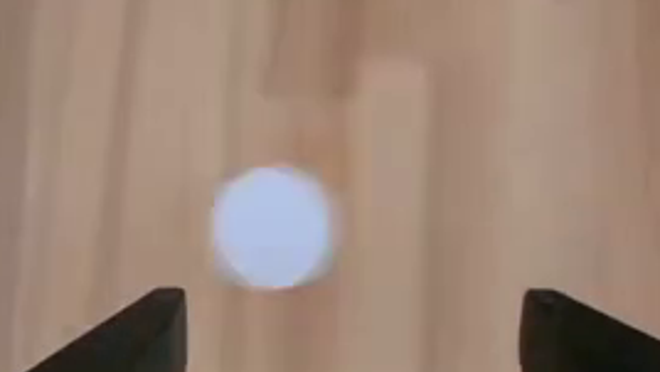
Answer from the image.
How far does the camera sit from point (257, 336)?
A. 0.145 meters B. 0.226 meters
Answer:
B
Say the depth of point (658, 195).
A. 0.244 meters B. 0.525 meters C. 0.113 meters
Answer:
A
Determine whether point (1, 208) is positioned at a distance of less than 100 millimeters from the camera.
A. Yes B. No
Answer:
B
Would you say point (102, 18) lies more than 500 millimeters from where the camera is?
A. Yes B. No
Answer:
B
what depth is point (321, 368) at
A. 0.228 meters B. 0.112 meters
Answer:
A
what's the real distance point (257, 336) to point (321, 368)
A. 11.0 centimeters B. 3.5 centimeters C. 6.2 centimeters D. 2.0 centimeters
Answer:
D
